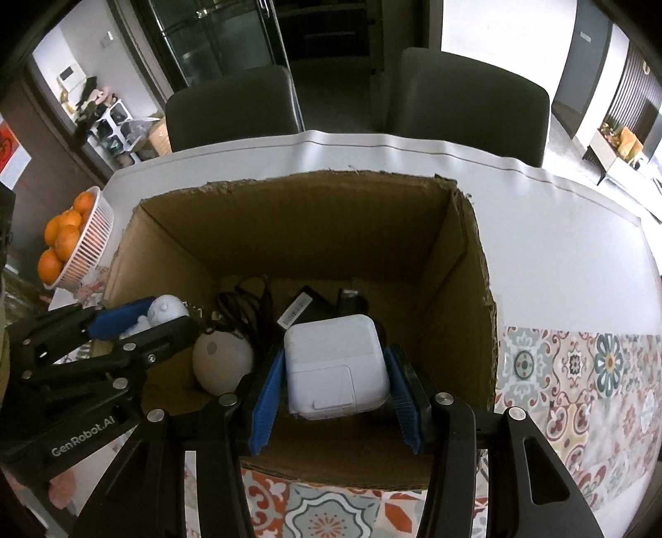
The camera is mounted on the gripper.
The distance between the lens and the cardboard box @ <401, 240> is 18 cm.
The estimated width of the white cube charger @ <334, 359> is 4 cm.
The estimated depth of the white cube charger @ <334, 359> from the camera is 11 cm.
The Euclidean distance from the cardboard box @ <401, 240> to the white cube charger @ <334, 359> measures 11 cm.
